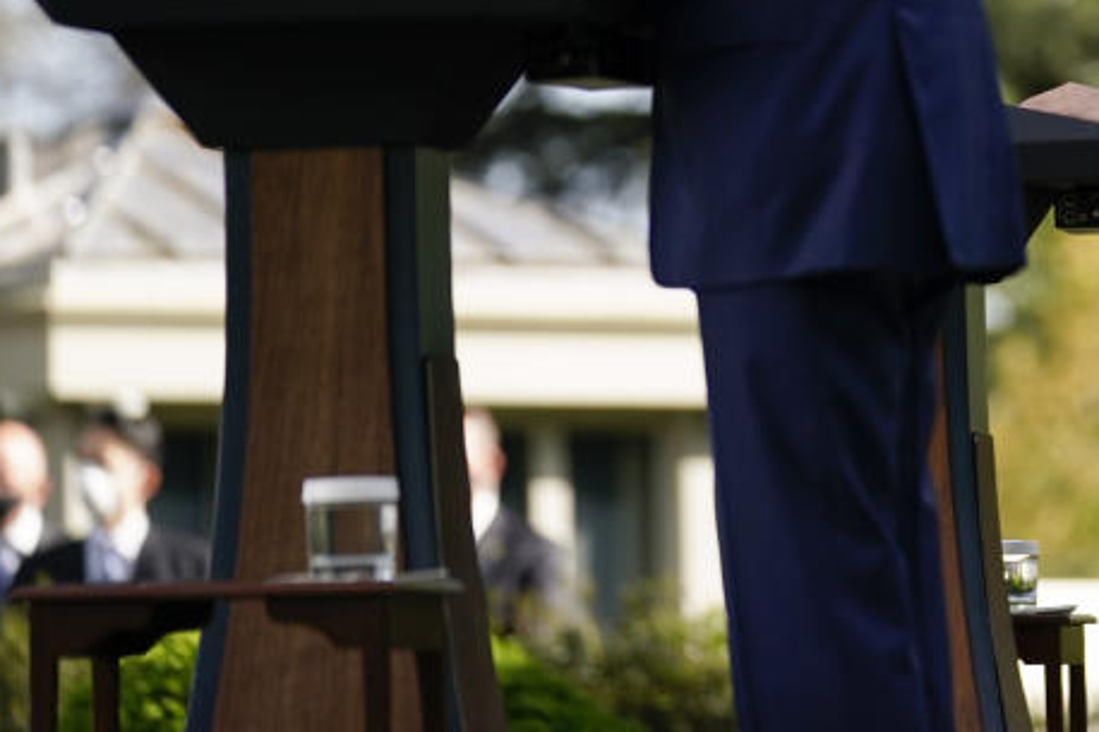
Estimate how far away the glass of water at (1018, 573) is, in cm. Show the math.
Opposite edges: (1020, 539), (1020, 607)
Actual span ≈ 10.9 cm
Apparent span = 607 − 539 = 68 px
Focal length ≈ 7210 px
Depth = focal length × actual span / apparent span = 7210 × 10.9 / 68 = 1155.7 cm
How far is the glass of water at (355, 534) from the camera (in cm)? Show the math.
Opposite edges: (349, 475), (349, 581)
Actual span ≈ 12.1 cm
Apparent span = 581 − 475 = 106 px
Depth = focal length × actual span / apparent span = 7210 × 12.1 / 106 = 823.0 cm
